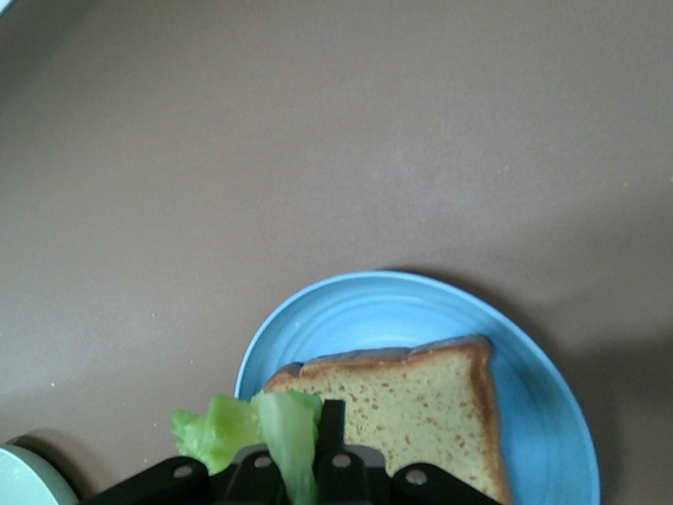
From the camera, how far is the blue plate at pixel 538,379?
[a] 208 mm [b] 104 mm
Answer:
[a]
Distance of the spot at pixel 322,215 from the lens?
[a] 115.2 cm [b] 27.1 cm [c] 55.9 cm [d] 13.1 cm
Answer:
[b]
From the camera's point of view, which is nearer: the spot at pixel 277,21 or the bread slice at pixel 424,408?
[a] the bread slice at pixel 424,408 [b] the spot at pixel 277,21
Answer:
[a]
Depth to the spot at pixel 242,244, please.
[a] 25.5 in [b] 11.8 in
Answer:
[b]
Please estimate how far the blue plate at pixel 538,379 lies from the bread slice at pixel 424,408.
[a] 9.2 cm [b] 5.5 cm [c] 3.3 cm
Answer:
[b]
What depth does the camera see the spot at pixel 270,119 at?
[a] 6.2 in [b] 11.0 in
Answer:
[b]
